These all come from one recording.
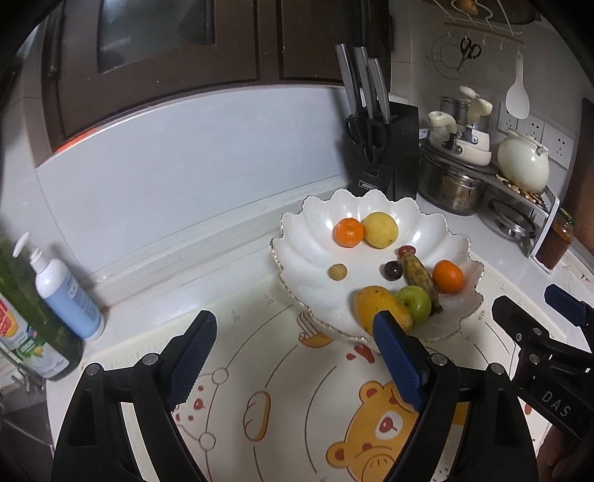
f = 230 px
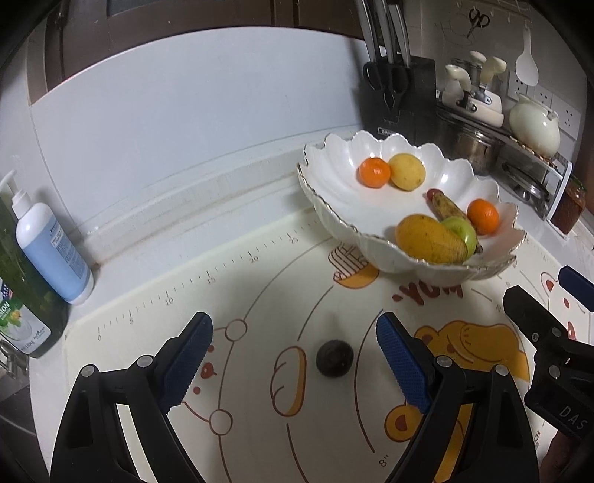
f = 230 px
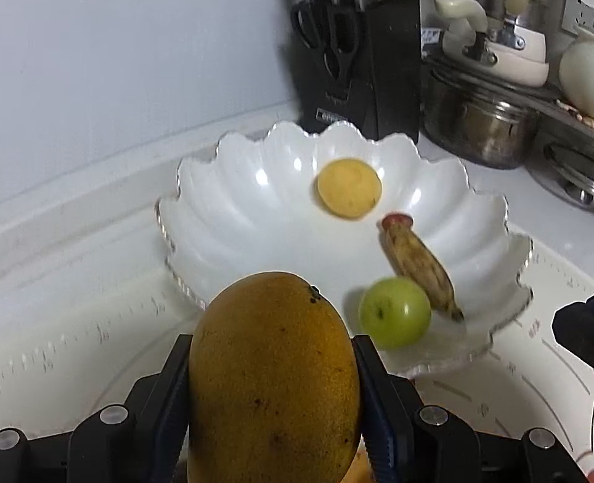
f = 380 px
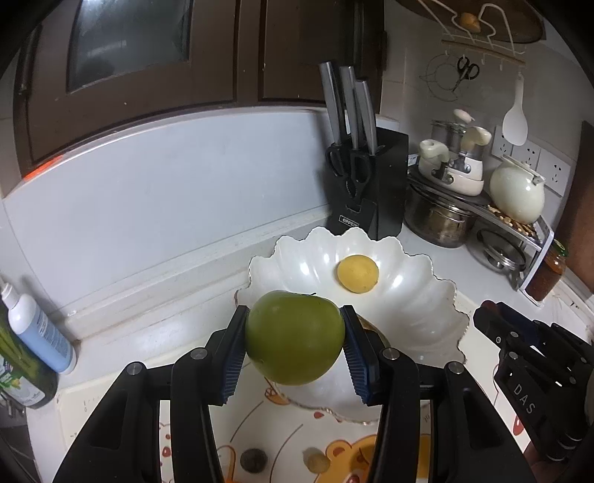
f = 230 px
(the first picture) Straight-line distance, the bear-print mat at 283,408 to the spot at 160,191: 308 millimeters.
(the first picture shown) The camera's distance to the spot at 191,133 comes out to 253 millimeters.
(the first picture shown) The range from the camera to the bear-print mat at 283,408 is 190 millimeters.
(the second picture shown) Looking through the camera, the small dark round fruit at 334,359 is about 140 millimeters away.
